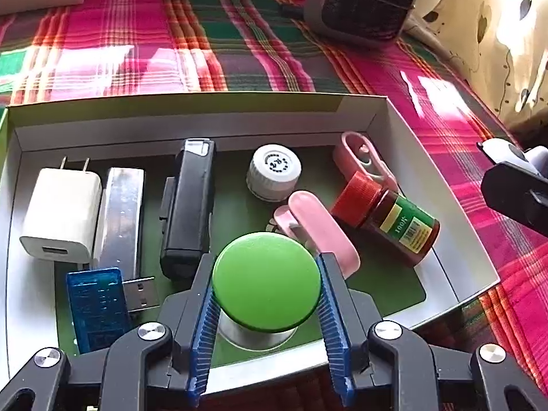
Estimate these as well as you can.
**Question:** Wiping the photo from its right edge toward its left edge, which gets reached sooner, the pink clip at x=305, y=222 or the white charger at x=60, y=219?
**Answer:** the pink clip

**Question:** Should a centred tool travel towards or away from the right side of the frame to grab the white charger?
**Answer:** away from

